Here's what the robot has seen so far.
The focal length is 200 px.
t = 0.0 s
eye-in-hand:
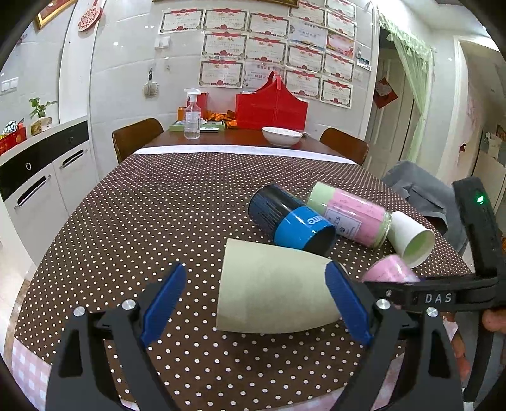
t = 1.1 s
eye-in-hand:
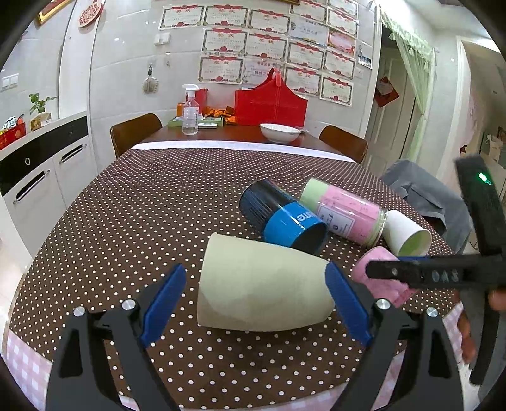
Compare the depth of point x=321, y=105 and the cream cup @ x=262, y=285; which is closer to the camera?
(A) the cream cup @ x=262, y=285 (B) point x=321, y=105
A
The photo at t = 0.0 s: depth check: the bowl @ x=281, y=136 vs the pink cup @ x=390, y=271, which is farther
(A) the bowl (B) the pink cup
A
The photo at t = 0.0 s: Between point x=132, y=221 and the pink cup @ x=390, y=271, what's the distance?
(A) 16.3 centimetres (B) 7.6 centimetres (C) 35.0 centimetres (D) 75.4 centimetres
C
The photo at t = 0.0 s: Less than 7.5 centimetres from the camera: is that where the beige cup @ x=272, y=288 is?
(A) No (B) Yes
A
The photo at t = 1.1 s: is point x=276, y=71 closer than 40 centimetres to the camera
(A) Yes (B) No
B
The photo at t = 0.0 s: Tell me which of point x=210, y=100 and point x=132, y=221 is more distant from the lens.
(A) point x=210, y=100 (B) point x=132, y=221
A
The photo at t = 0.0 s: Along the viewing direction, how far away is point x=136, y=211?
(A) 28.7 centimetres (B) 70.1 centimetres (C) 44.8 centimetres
A
